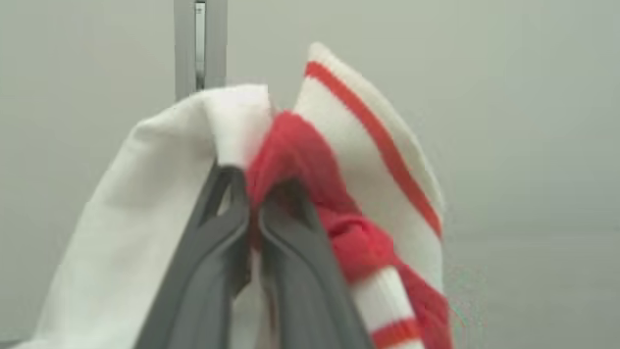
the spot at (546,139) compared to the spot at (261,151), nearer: The spot at (261,151).
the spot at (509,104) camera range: 953 millimeters.
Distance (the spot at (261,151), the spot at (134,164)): 35 millimeters.
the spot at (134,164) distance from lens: 110 millimeters.
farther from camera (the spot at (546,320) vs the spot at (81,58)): The spot at (81,58).
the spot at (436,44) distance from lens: 867 millimeters.
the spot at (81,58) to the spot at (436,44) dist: 603 millimeters.
